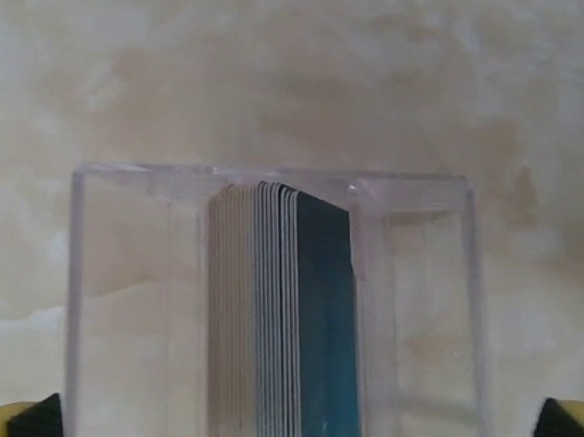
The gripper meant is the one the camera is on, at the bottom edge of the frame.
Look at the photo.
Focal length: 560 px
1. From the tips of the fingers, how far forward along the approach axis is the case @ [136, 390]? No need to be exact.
7 centimetres
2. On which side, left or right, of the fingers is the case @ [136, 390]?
left
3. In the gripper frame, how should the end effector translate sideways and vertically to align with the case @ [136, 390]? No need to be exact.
left 5 centimetres, down 6 centimetres
